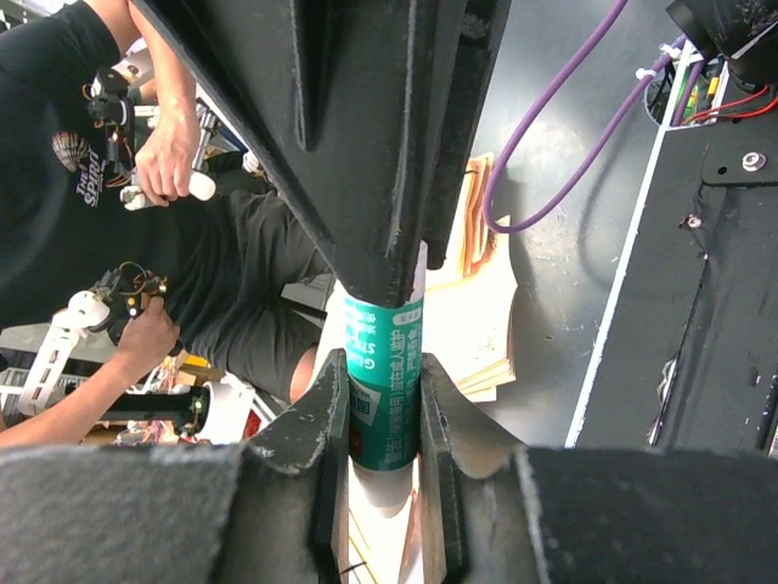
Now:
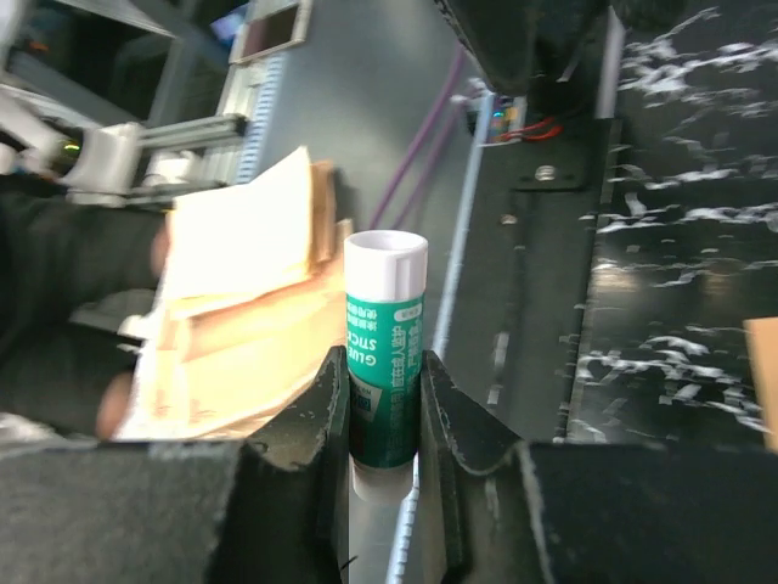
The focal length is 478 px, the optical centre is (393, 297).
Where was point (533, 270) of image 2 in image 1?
[722, 287]
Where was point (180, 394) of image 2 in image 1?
hidden
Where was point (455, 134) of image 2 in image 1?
[635, 119]
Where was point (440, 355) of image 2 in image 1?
[594, 377]
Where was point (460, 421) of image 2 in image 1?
on the gripper
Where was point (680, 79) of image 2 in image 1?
out of view
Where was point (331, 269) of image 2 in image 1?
[482, 270]
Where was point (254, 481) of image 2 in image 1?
on the gripper
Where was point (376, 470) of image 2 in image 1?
moved
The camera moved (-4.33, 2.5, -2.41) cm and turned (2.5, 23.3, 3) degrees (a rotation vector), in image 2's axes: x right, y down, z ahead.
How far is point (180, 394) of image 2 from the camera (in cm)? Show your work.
Same point in image 1: hidden, so can't triangulate
Depth by eye ≈ 57.7 cm
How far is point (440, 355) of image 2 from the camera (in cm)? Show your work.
Same point in image 1: (594, 377)
Lens distortion: small
With the camera's turn undone = (594, 377) rotated by (-2.5, -23.3, -3) degrees = (394, 387)
Parallax in x = 394 − 440 = -46 px
Pixels from centre = 394 − 393 = 1 px
Depth = (focal length × move right − pixels from centre × move ahead) / parallax = (478 × (-4.33) − 1 × (-2.41)) / (-46) = (-2069.74 − (-2.41)) / (-46) = -2067.33 / (-46) = 44.9 cm
